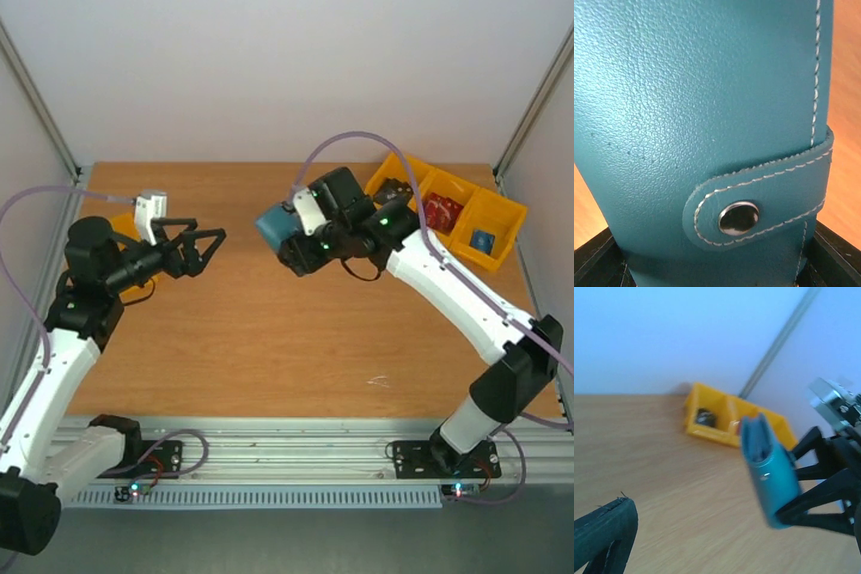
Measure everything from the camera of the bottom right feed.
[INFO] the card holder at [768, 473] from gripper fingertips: 10cm
